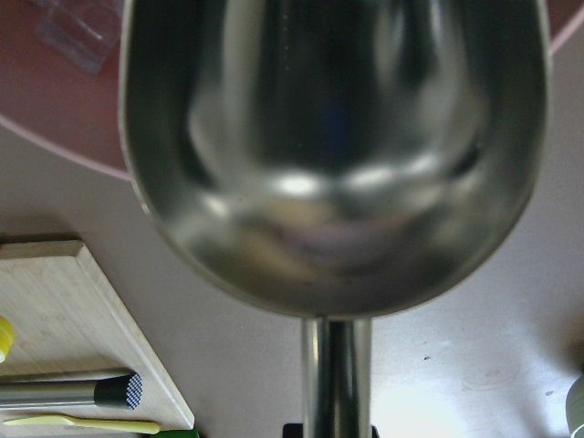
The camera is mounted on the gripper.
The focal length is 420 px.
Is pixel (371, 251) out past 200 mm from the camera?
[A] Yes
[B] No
[B] No
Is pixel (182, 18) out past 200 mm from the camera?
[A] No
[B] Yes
[A] No
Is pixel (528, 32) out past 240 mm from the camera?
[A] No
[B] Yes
[A] No
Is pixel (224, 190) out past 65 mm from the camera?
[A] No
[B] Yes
[B] Yes
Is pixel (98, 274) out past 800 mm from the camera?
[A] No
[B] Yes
[A] No
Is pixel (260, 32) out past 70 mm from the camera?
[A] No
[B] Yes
[B] Yes
